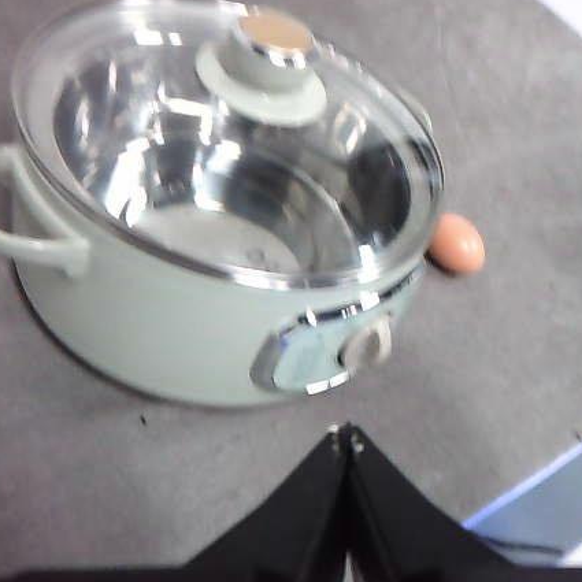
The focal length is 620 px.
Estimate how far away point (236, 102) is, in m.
0.302
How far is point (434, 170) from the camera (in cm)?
39.4
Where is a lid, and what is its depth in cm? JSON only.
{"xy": [151, 140], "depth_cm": 41.3}
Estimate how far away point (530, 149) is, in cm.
72.8
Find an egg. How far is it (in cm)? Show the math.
Pixel: (455, 247)
Edge pixels: (450, 270), (469, 222)
Span in pixels = √((469 - 450)² + (270 - 222)²) = 52 px
Real span ≈ 4.7 cm
Depth = focal length × real span / span in pixels = 620 × 4.7 / 52 = 56.0 cm
